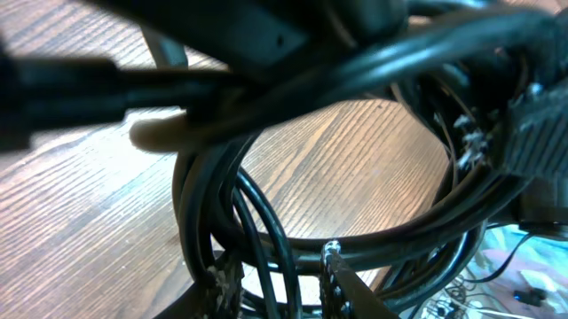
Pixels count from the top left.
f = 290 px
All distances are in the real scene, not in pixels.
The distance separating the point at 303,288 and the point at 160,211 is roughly 18.6cm.
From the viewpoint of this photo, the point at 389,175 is 40.7cm away.
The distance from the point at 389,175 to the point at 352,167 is 6.1cm.
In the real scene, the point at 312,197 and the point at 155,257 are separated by 18.7cm, point to point.
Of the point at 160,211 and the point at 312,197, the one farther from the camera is the point at 312,197.
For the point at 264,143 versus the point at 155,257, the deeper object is the point at 264,143.
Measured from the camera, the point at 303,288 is 34.2cm away.
